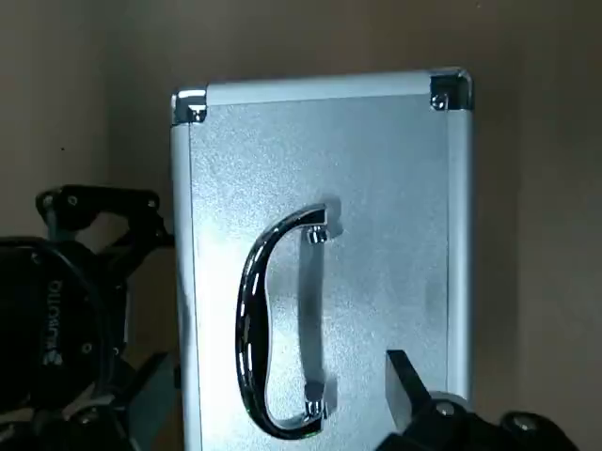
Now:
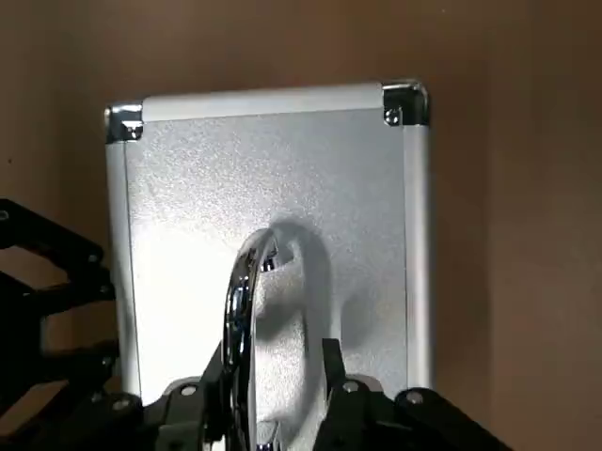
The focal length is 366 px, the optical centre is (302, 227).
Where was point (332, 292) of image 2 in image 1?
[377, 265]
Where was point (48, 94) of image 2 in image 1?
[100, 85]
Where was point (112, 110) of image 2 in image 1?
[178, 95]
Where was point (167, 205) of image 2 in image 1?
[227, 182]
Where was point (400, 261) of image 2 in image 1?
[442, 237]
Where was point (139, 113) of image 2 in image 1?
[203, 97]
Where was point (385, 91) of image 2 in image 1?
[431, 78]
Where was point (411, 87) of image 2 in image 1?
[456, 75]
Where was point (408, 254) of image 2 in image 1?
[450, 230]
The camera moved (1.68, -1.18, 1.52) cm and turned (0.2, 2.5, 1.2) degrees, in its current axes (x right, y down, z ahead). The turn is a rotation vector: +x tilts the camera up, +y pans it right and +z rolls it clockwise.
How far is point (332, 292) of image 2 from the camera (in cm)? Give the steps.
Match in image 1: (377, 265)
Lens distortion: small
Corrected for the turn = (377, 265) rotated by (-0.2, -2.5, -1.2) degrees = (361, 265)
Disparity in x = 361 − 332 = 29 px
Pixels from centre = 361 − 302 = 59 px
Depth = (focal length × move right − pixels from centre × move ahead) / disparity = (366 × 1.68 − 59 × 1.52) / 29 = (614.88 − 89.68) / 29 = 525.2 / 29 = 18.1 cm
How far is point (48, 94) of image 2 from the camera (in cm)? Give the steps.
Match in image 1: (100, 85)
Lens distortion: small
Corrected for the turn = (100, 85) rotated by (-0.2, -2.5, -1.2) degrees = (76, 87)
Disparity in x = 76 − 48 = 28 px
Pixels from centre = 76 − 302 = -226 px
Depth = (focal length × move right − pixels from centre × move ahead) / disparity = (366 × 1.68 − (-226) × 1.52) / 28 = (614.88 − (-343.52)) / 28 = 958.4 / 28 = 34.2 cm
